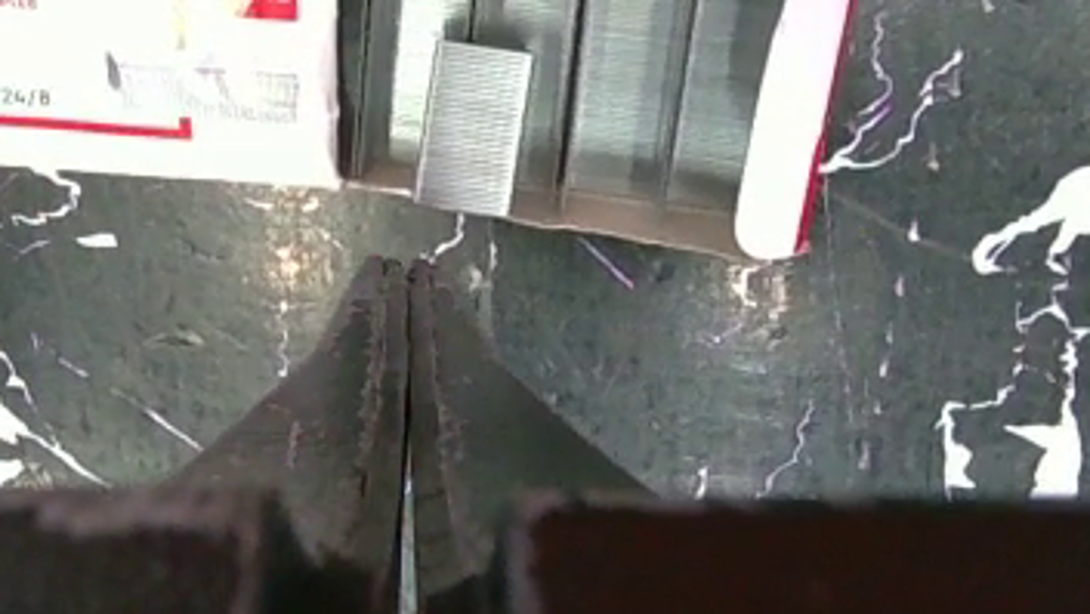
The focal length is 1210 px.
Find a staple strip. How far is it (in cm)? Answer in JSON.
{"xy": [480, 121], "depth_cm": 15.3}
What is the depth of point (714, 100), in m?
0.151
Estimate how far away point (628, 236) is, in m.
0.156
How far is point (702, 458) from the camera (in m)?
0.174
